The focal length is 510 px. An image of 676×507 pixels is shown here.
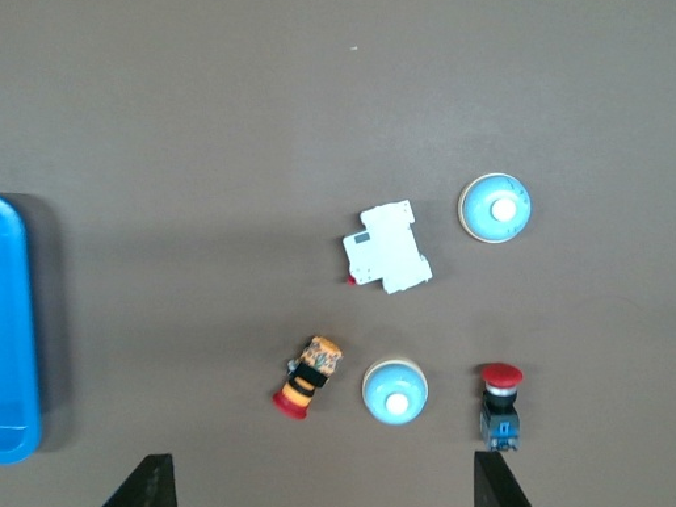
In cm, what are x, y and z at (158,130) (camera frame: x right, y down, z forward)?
(-16.6, -11.3, 48.0)

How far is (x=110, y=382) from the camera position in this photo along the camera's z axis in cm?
51.4

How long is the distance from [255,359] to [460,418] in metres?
0.21

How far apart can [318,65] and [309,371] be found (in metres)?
0.28

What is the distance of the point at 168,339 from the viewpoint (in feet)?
1.66

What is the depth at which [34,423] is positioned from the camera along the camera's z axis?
1.613ft

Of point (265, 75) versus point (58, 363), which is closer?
point (265, 75)

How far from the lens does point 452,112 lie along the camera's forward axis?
1.530 ft

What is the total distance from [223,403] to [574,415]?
355 millimetres

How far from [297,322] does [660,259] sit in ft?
1.17

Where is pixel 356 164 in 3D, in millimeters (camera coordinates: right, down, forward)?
(18, -82, 476)

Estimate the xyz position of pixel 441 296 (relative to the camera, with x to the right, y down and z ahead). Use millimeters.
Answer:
(101, 42, 488)

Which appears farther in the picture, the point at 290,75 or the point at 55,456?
the point at 55,456

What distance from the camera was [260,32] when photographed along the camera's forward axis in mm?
465

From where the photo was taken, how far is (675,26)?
446 millimetres

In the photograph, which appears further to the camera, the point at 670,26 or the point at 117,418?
the point at 117,418

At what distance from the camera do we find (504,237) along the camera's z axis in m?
0.45

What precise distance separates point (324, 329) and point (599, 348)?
0.891 ft

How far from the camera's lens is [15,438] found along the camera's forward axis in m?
0.51

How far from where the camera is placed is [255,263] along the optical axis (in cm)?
49.2

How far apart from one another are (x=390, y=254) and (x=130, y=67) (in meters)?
0.29
